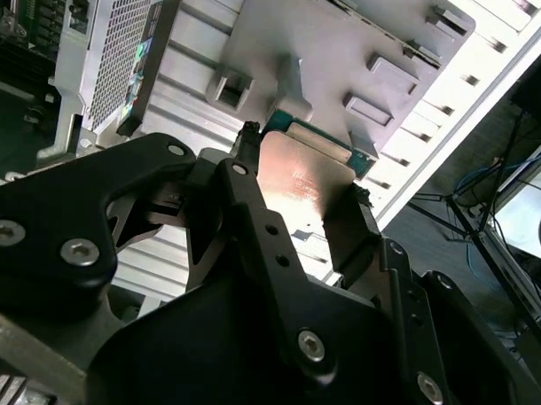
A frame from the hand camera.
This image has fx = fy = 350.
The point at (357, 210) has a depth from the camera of 0.14 m.
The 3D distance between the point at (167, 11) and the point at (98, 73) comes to 0.13 m.
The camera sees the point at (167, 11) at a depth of 0.34 m.
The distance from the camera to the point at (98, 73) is 0.25 m.
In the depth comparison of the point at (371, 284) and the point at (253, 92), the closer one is the point at (371, 284).
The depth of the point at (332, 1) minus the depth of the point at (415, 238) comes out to -1.31 m.
